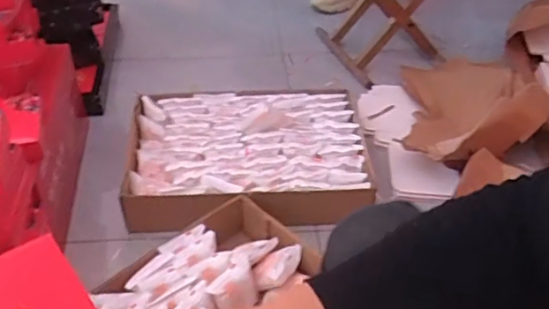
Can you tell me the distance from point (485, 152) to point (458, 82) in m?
0.278

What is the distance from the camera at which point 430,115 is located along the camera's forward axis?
129.0 centimetres

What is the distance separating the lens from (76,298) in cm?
32.2

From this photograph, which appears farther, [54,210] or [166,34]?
[166,34]

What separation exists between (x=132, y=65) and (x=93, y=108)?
202mm

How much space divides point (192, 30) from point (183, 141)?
2.451ft

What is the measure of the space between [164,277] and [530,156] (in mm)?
774

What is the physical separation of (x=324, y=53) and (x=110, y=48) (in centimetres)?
57.0

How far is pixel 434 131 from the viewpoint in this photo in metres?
1.212

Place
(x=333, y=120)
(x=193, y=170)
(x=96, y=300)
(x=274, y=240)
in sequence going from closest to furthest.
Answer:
(x=96, y=300) < (x=274, y=240) < (x=193, y=170) < (x=333, y=120)

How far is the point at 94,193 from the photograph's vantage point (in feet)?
4.223

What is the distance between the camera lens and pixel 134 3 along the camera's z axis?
1.841 metres

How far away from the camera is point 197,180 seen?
105.5cm

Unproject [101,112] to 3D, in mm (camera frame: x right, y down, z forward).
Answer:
(-406, -98, 1317)

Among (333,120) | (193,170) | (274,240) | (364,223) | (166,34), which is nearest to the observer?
(364,223)

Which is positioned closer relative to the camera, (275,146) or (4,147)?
(4,147)

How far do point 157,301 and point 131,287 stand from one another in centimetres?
5.1

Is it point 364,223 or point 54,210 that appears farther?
point 54,210

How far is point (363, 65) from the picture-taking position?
1.477m

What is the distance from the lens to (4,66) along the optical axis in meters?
0.958

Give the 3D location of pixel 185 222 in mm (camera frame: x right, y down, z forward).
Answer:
(-167, 126, 1055)

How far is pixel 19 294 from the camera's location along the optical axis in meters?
0.305

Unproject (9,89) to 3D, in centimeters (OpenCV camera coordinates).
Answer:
(-48.2, -11.8, 101.1)
